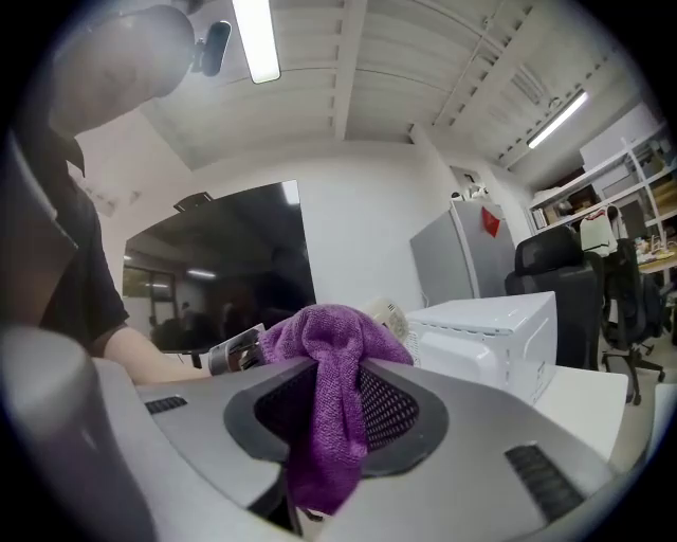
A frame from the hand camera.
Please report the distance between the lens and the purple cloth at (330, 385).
approx. 89 millimeters
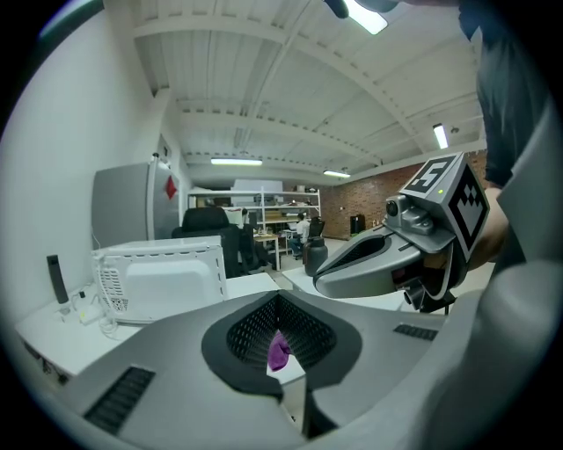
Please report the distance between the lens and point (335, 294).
approx. 108 millimeters
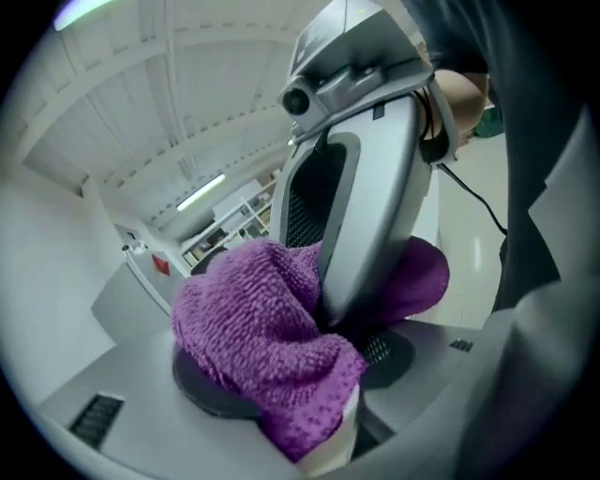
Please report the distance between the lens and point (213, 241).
approx. 3551 millimeters
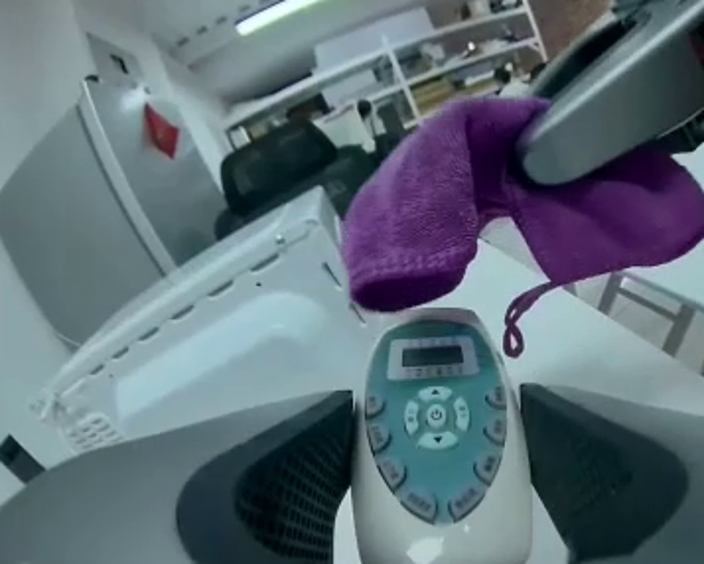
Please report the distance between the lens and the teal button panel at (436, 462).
approx. 77 millimeters
